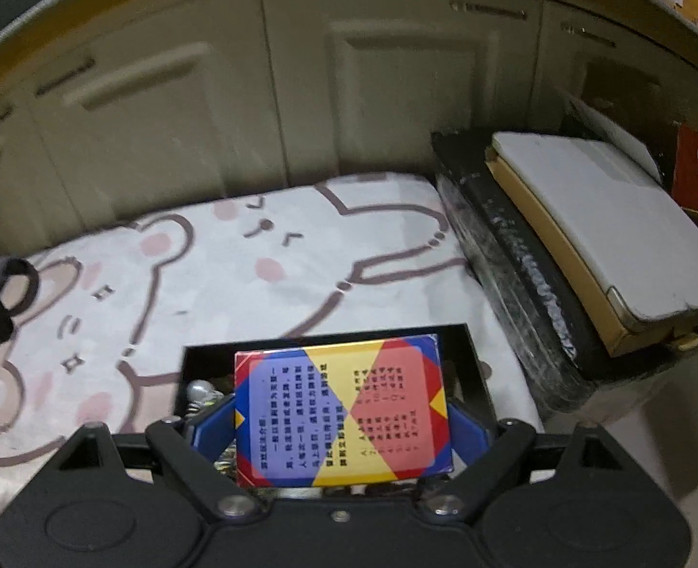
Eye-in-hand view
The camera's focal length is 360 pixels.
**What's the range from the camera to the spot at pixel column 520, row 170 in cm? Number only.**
28.8

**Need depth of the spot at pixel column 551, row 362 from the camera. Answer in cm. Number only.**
23.4

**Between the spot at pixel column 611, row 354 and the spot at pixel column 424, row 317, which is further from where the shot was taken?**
spot at pixel column 424, row 317

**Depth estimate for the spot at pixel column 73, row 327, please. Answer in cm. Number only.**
33.3

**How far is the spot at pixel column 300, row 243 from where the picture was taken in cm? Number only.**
40.0

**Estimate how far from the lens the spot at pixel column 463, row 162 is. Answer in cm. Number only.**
37.6

